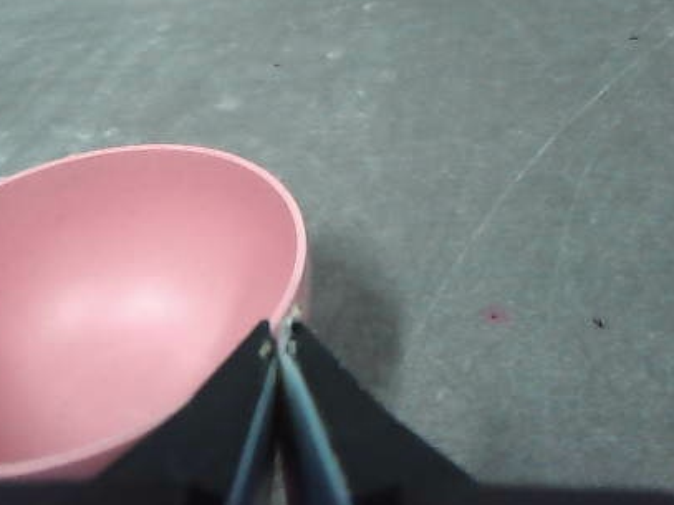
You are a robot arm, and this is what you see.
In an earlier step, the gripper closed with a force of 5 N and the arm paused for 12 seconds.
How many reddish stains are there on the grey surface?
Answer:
There is one reddish stain on the grey surface.
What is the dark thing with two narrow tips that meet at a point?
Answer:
The gripper's fingers
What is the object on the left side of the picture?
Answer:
A pink bowl
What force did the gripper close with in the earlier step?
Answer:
The gripper closed with a force of 5 N.
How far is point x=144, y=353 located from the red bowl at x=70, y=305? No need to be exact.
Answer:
~3 cm
